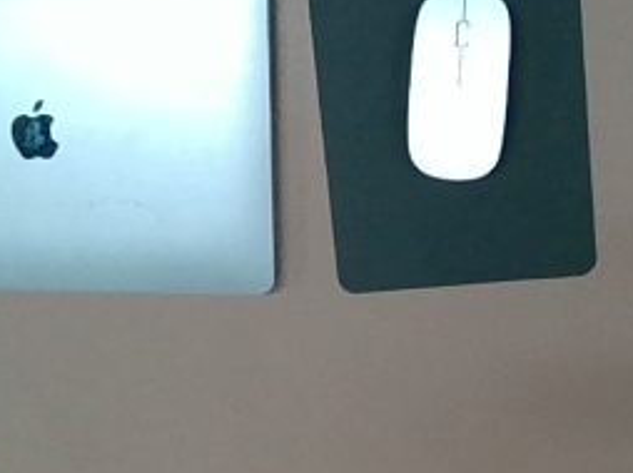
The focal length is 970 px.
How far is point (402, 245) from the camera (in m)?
0.616
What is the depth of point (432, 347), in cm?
62.8
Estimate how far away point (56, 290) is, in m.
0.629
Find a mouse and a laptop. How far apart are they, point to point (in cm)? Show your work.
Mouse: pixel (464, 85), depth ≈ 58.3 cm
Laptop: pixel (36, 120), depth ≈ 60.5 cm
Difference in the image plane ≈ 26.9 cm
Depth difference = 60.5 − 58.3 = 2.2 cm
Straight-line distance = √(difference in the image plane² + depth difference²) = √(26.9² + 2.2²) = 27.0 cm
